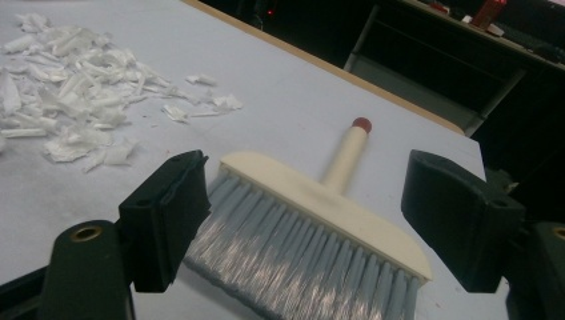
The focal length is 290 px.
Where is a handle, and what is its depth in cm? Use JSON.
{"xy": [353, 142], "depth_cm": 30.5}
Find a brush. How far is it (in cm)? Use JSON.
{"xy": [312, 260], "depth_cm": 19.0}
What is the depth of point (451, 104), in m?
1.518
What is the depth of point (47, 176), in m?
0.183
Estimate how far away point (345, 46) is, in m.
1.642
